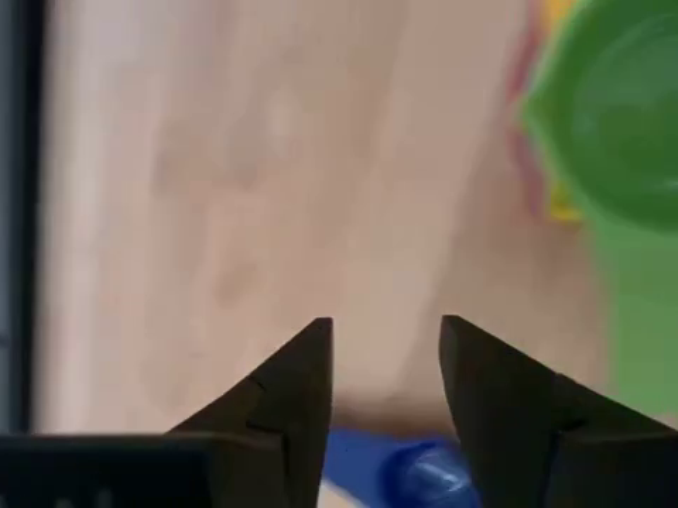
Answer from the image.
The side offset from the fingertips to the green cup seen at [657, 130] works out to 7.9 centimetres right.
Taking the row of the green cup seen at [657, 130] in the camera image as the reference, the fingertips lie below it.
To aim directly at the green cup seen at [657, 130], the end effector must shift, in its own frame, up.
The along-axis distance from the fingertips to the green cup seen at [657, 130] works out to 4.1 centimetres.
